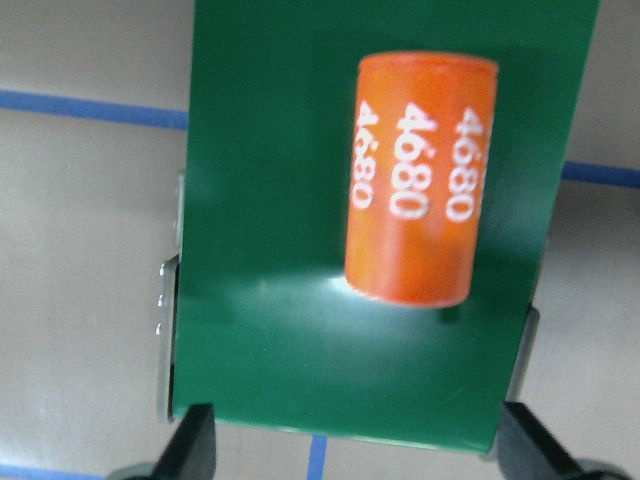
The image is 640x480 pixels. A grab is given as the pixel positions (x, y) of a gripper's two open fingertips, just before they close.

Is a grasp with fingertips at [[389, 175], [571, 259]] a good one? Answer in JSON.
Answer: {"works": false, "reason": "finger_hits_object"}

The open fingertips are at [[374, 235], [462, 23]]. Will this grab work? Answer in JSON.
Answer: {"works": false, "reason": "finger_hits_object"}

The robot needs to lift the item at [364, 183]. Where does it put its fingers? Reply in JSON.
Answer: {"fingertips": [[323, 173], [504, 185]]}

